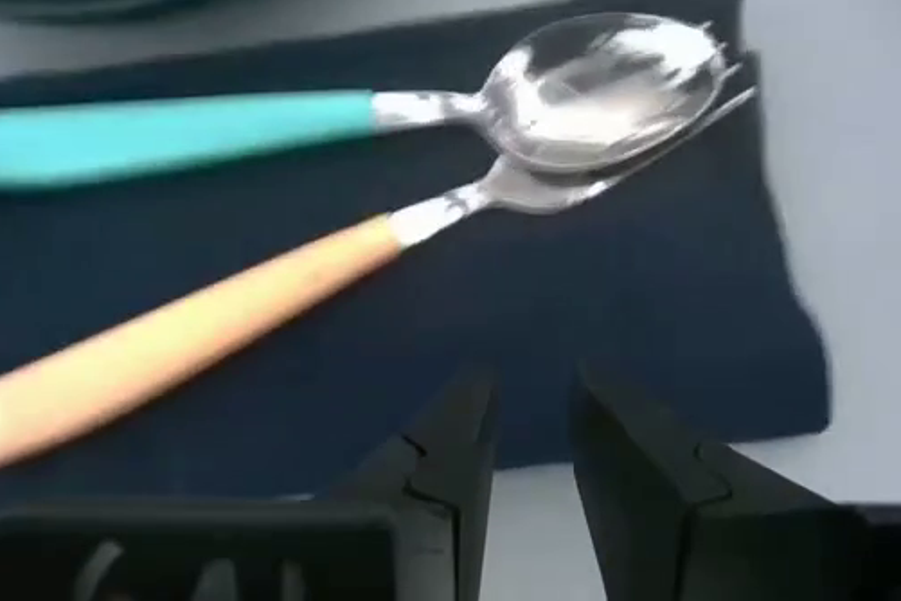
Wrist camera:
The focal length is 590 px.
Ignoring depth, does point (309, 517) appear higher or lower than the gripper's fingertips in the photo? In the photo, point (309, 517) appears lower than the gripper's fingertips.
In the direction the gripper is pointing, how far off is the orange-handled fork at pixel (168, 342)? Around 2.5 centimeters forward.
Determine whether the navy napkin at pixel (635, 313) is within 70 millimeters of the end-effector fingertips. yes
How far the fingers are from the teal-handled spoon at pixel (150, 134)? About 11.6 centimeters straight-line.
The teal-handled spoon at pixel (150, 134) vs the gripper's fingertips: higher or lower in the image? In the image, the teal-handled spoon at pixel (150, 134) appears higher than the gripper's fingertips.
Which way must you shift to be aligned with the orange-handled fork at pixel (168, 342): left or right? I'm going with left.
